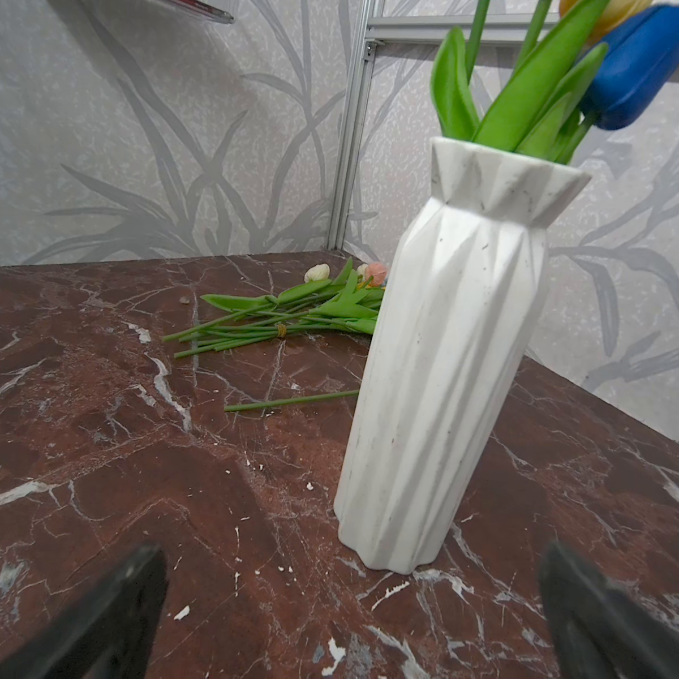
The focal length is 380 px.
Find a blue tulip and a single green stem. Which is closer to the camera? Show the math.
Blue tulip: at (635, 64), depth ~ 15.0 cm
Single green stem: at (289, 402), depth ~ 38.2 cm
Depths: 15.0 < 38.2
Closer: blue tulip
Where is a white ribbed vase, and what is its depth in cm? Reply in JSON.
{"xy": [442, 382], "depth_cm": 18.7}
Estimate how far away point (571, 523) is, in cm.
32.2
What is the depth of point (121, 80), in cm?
56.4
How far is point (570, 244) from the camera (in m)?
0.553
